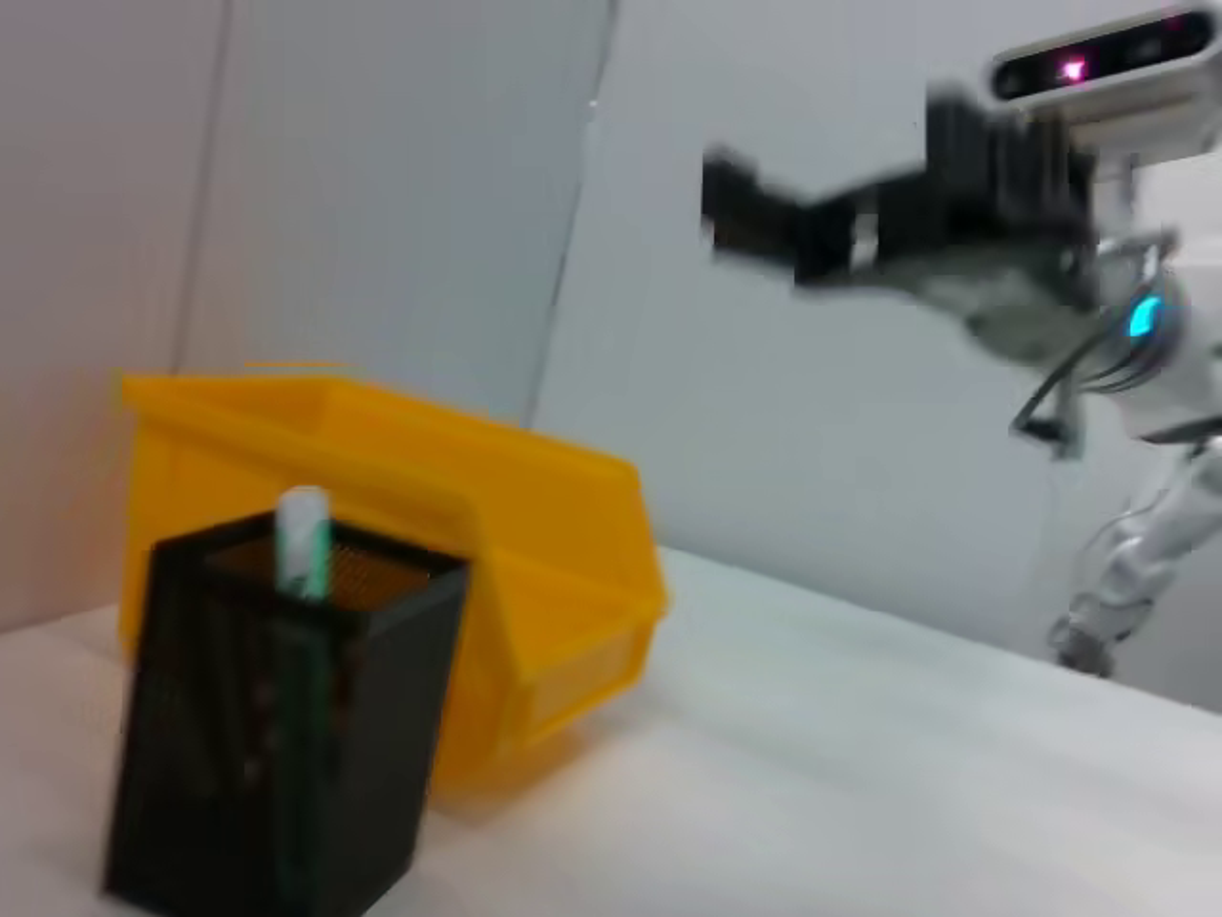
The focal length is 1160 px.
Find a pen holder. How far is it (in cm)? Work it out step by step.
Pixel: (287, 715)
Edges: (128, 700), (434, 748)
Span in the image = sqrt((434 - 128)**2 + (748 - 700)**2) = 310 px
Actual span ~ 9.3 cm
Depth = focal length * actual span / span in the image = 1160 * 9.3 / 310 = 34.8 cm
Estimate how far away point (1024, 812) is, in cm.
54.3
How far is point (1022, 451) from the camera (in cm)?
82.1
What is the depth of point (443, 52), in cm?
69.6
